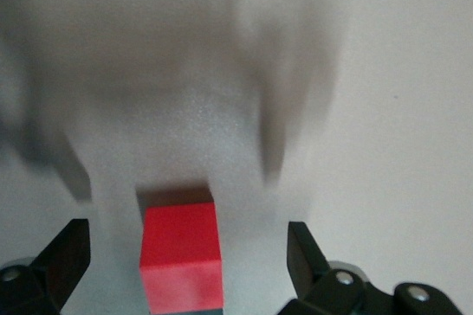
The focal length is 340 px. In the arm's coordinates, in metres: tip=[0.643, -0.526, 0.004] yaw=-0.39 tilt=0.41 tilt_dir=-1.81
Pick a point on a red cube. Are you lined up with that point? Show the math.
Red cube: pixel (179, 266)
Spot straight below the gripper: (189, 242)
Gap right in the image ~ -0.003 m
Gap up in the image ~ 0.018 m (measured in the arm's xy plane; from this camera angle, the point appears below the landing spot)
Image right, in the arm's axes = (cos(yaw), sin(yaw)) = (cos(-0.39), sin(-0.39)) = (0.925, -0.380)
Image up, in the arm's axes = (-sin(yaw), cos(yaw)) = (0.380, 0.925)
Move = gap right * image right + gap up * image up = -0.003 * (0.925, -0.380) + 0.018 * (0.380, 0.925) = (0.004, 0.018) m
Goal = tip + move = (0.643, -0.526) + (0.004, 0.018) = (0.647, -0.508) m
Length of the move = sqrt(0.004**2 + 0.018**2) = 0.018 m
Lined up (within 0.02 m)? 0.018 < 0.02, so yes
